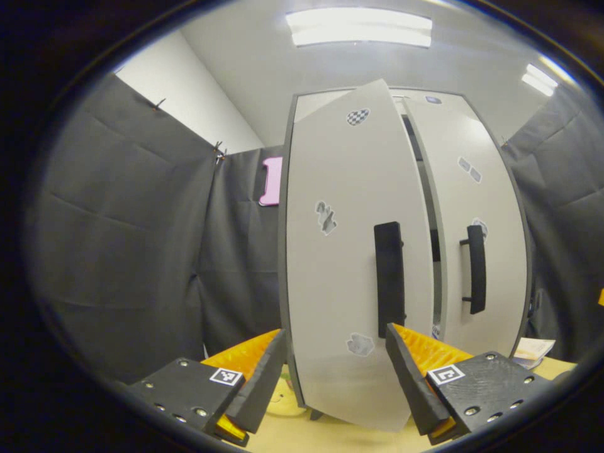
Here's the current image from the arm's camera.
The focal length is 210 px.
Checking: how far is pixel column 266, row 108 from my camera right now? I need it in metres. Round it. 2.31 metres
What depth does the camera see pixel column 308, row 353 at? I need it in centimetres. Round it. 31 centimetres
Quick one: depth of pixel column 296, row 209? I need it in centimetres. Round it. 39 centimetres
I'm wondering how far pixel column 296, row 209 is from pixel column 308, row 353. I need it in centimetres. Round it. 32 centimetres
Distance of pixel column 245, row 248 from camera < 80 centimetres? no
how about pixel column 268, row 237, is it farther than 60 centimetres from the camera yes
